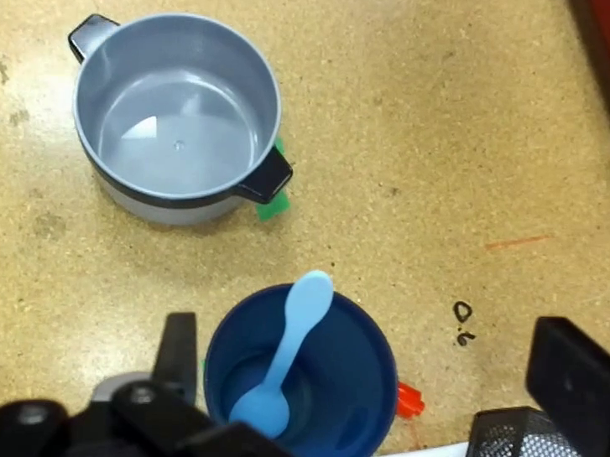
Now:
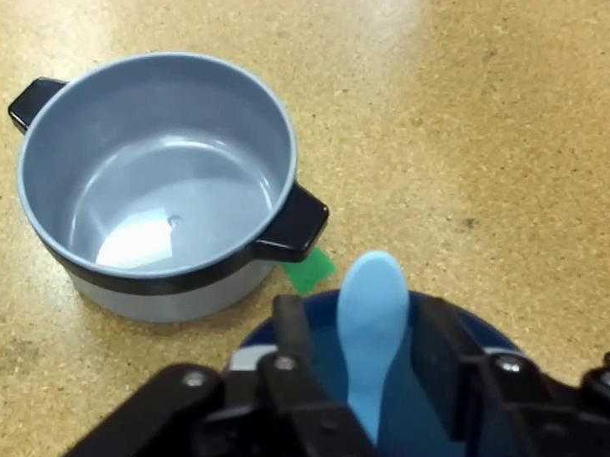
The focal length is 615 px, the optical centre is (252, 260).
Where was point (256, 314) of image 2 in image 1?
[227, 228]
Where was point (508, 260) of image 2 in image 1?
[413, 224]
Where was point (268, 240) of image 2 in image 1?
[246, 185]
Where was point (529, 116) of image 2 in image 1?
[462, 115]
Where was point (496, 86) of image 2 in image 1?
[445, 84]
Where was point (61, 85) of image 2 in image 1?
[114, 24]
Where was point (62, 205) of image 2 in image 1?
[96, 114]
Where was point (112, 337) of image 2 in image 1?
[120, 225]
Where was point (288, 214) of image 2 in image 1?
[264, 168]
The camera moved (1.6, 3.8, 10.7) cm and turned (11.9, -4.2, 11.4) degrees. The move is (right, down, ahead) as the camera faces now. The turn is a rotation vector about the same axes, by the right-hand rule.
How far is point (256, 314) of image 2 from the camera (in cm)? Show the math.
In image 1: (227, 228)
Lens distortion: small
With the camera's turn undone = (227, 228) rotated by (-11.9, 4.2, -11.4) degrees = (279, 357)
Disparity in y = 357 - 314 = 43 px
Pixels from centre = 357 - 260 = 97 px
Depth = (focal length · move down - pixels from centre · move ahead) / disparity = (615 · 3.8 - 97 · 10.7) / 43 = (2337 - 1037.9) / 43 = 1299.1 / 43 = 30.2 cm
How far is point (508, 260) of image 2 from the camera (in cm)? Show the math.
In image 1: (413, 224)
Lens distortion: small
With the camera's turn undone = (413, 224) rotated by (-11.9, 4.2, -11.4) degrees = (465, 316)
Disparity in y = 316 - 260 = 56 px
Pixels from centre = 316 - 260 = 56 px
Depth = (focal length · move down - pixels from centre · move ahead) / disparity = (615 · 3.8 - 56 · 10.7) / 56 = (2337 - 599.2) / 56 = 1737.8 / 56 = 31.0 cm
